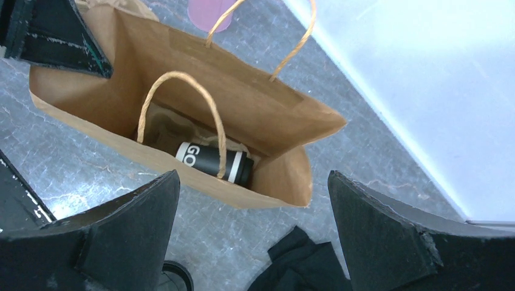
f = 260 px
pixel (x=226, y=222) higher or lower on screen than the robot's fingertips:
lower
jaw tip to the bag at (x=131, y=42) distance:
0.232 m
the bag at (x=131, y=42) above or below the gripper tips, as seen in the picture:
above
